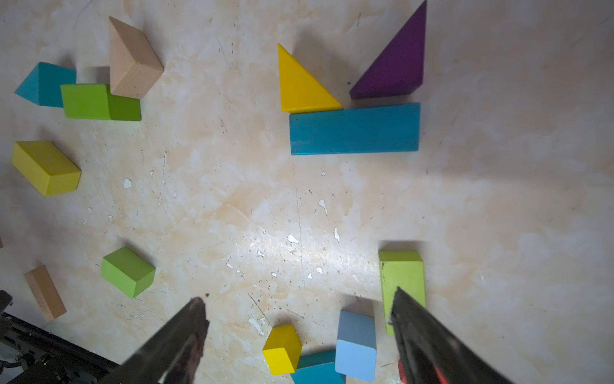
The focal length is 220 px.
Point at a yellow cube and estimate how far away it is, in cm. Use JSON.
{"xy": [282, 349], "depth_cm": 19.3}
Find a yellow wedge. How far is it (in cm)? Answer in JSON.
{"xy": [302, 86], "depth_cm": 14.5}
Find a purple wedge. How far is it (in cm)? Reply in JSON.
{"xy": [395, 66], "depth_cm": 12.8}
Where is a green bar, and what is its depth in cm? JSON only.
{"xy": [402, 276], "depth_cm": 16.2}
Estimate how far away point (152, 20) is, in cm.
19.9
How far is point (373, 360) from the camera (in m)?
0.164
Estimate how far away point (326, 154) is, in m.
0.177
